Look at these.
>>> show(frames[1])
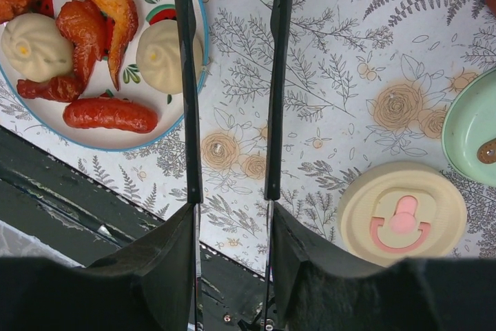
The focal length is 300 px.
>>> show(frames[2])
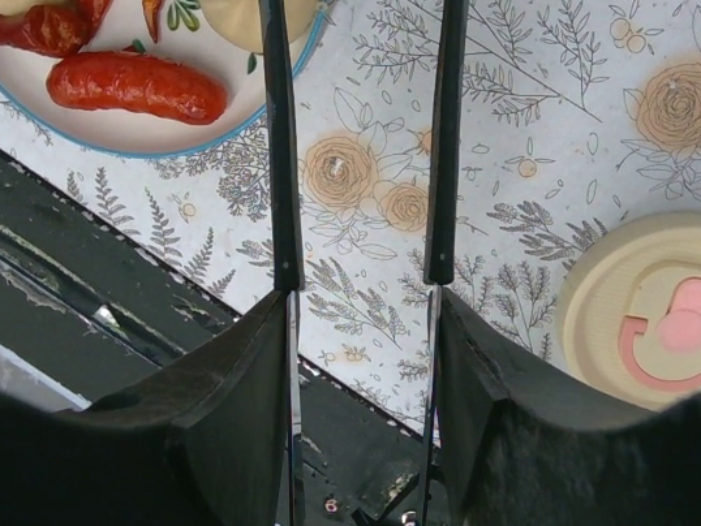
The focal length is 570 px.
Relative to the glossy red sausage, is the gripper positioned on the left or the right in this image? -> Right
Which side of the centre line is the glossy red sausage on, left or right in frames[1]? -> Left
